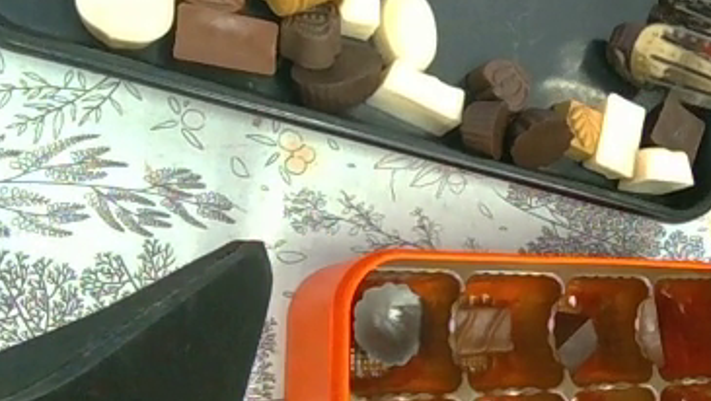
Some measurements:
Q1. depth of point (435, 240)
A rough figure will do.
A1. 35 cm

Q2. Which is at less depth: point (57, 180) or point (665, 137)?
A2. Point (57, 180)

Q3. Who is nearer to the camera, point (129, 236) or point (532, 86)?
A3. Point (129, 236)

Q4. Could you estimate how far point (308, 211) is from the camera? A rough figure will do.
A4. 33 cm

